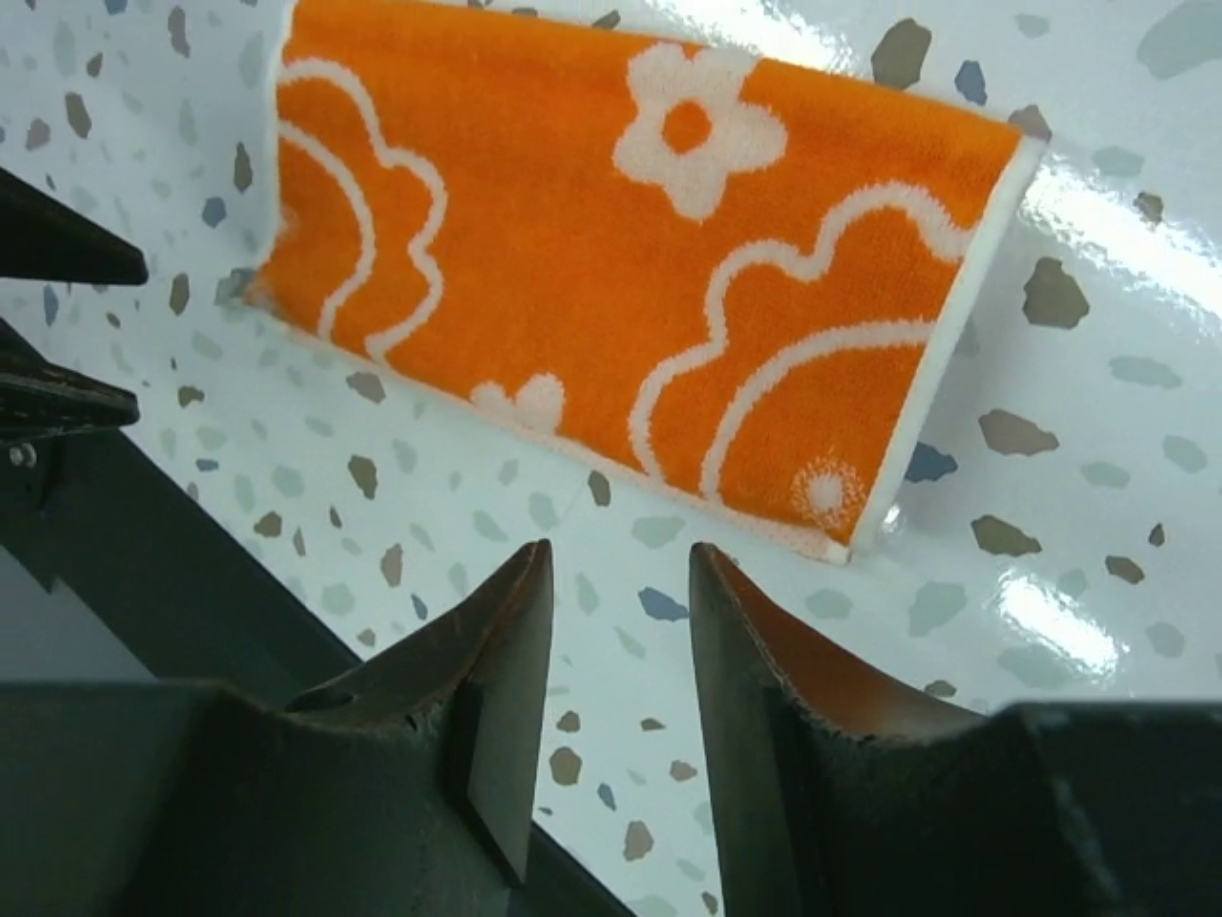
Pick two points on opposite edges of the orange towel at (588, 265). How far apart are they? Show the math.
True size ≈ 12.4 cm
Opposite edges: (520, 426), (682, 45)
Apparent size = √((682 − 520)² + (426 − 45)²) = 414 px
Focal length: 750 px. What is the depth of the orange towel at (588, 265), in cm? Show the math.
Distance = focal length × true size / apparent size = 750 × 12.4 / 414 = 22.5 cm
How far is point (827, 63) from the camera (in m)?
0.211
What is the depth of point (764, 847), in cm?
7.1
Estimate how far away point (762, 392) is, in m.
0.217
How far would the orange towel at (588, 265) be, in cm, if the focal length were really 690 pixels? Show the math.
Distance = focal length × true size / apparent size = 690 × 12.4 / 414 = 20.7 cm
